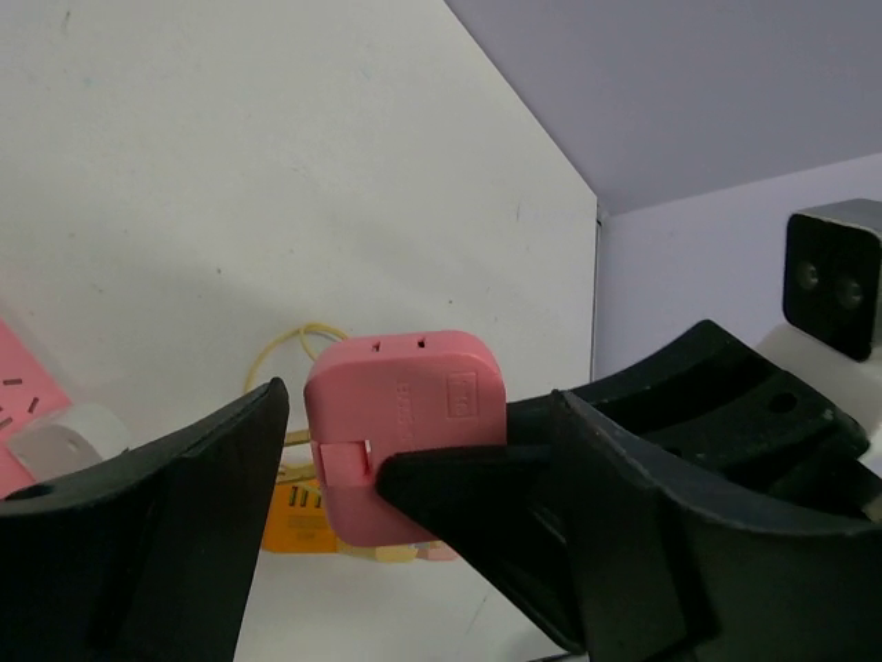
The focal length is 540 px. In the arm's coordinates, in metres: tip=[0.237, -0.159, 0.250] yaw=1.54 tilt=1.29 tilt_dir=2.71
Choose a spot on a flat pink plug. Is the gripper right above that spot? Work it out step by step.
Flat pink plug: at (400, 400)
Spot straight below the gripper: (417, 398)
Offset right in the image ≈ -0.001 m
Offset up in the image ≈ -0.001 m
Image right, in the arm's axes = (cos(yaw), sin(yaw)) = (cos(1.54), sin(1.54)) = (0.031, 1.000)
Image up, in the arm's axes = (-sin(yaw), cos(yaw)) = (-1.000, 0.031)
Move = offset right * image right + offset up * image up = -0.001 * (0.031, 1.000) + (-0.001) * (-1.000, 0.031) = (0.001, -0.001) m
New position = tip + move = (0.237, -0.159) + (0.001, -0.001) = (0.238, -0.160) m
Length of the move = sqrt(0.001^2 + (-0.001)^2) = 0.001 m
Lined up (within 0.02 m)? 0.001 < 0.02, so yes
